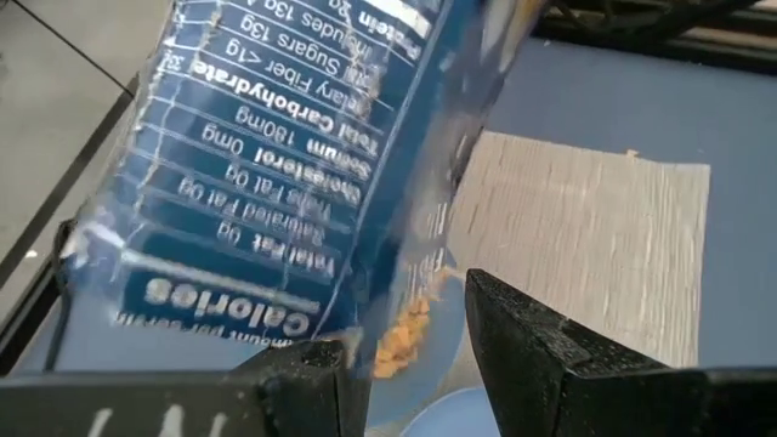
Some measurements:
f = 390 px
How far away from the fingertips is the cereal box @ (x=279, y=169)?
About 5.6 centimeters.
